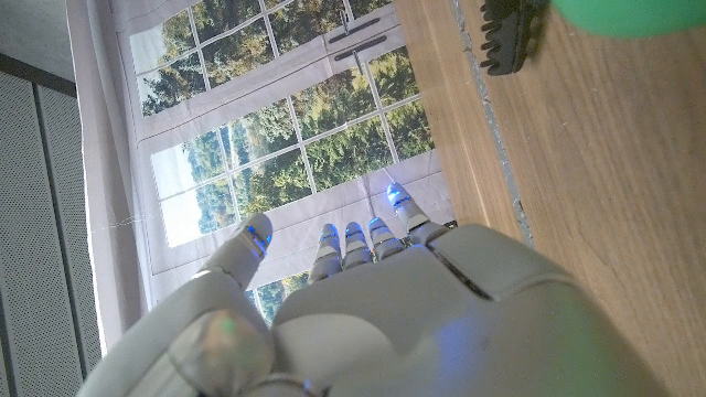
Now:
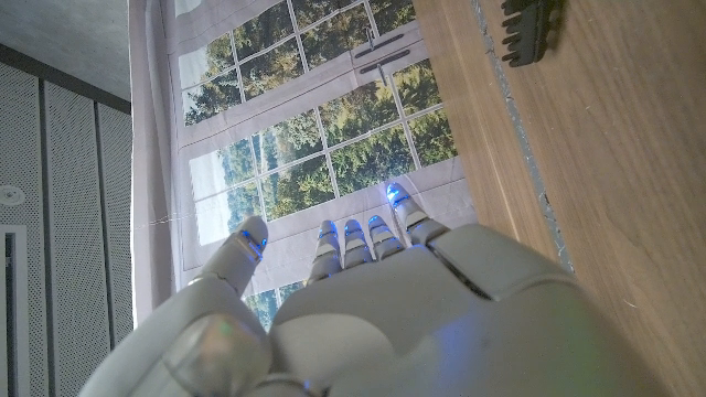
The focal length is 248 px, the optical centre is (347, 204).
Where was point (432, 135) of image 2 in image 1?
[410, 127]
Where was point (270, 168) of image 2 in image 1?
[242, 162]
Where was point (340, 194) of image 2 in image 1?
[317, 190]
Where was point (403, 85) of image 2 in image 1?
[379, 74]
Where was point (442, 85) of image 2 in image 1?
[419, 75]
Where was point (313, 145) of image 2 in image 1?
[287, 137]
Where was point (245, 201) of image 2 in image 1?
[216, 198]
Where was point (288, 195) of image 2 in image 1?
[262, 192]
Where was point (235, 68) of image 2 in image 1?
[197, 51]
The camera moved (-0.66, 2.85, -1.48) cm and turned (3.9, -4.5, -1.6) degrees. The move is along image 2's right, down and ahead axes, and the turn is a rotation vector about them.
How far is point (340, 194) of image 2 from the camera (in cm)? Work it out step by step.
Same point in image 1: (317, 190)
Lens distortion: small
With the camera's turn undone = (317, 190) rotated by (-3.9, 4.5, 1.6) degrees = (337, 206)
Parallax in y = 206 - 194 = 12 px
Pixels from centre = 206 - 204 = 2 px
Depth = (focal length * move down - pixels from centre * move ahead) / parallax = (248 * 2.85 - 2 * (-1.48)) / 12 = (706.8 - (-2.96)) / 12 = 709.76 / 12 = 59.1 cm
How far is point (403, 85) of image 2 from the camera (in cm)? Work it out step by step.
Same point in image 1: (379, 74)
Lens distortion: small, but non-square pixels can throw off triangulation
Depth ≈ 58.3 cm
